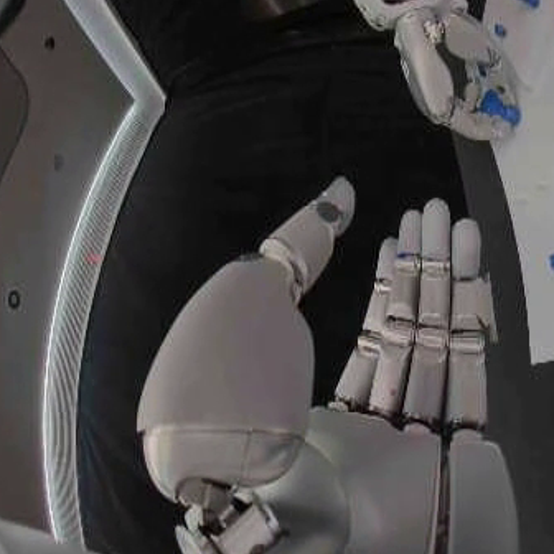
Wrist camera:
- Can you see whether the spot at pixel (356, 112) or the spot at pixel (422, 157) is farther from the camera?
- the spot at pixel (356, 112)
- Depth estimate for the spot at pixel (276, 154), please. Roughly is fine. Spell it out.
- thirty-six inches
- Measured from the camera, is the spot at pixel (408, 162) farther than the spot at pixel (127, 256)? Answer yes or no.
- no
